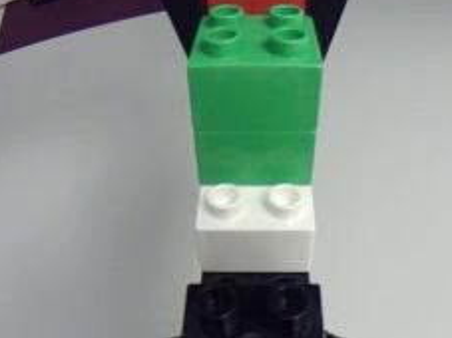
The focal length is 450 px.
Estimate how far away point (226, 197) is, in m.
0.117
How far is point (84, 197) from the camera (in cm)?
37.4
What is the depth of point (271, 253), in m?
0.121
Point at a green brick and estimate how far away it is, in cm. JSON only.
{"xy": [253, 68], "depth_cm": 9.8}
